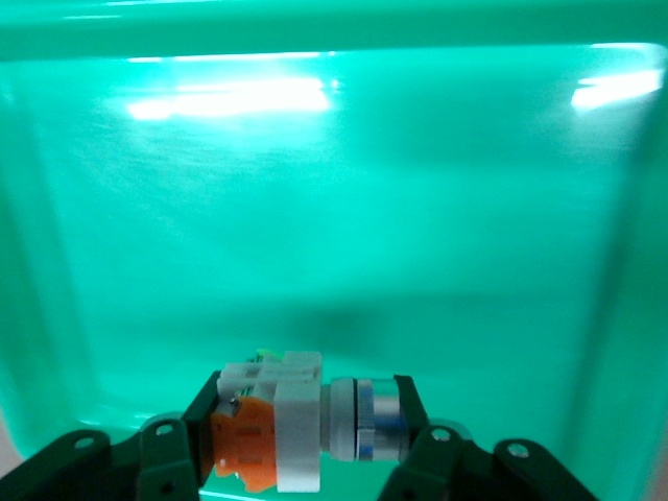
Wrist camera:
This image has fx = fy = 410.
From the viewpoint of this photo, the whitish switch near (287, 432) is 122 mm away.
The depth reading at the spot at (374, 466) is 227 mm.
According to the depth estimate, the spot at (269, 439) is 123 mm from the camera.
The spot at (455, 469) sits 99 mm from the camera.
